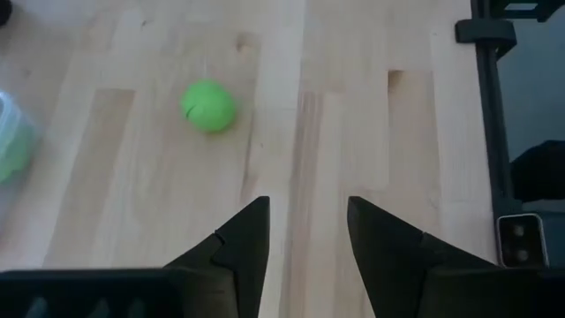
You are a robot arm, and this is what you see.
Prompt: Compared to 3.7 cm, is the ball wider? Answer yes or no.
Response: yes

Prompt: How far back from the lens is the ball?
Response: 26.7 cm

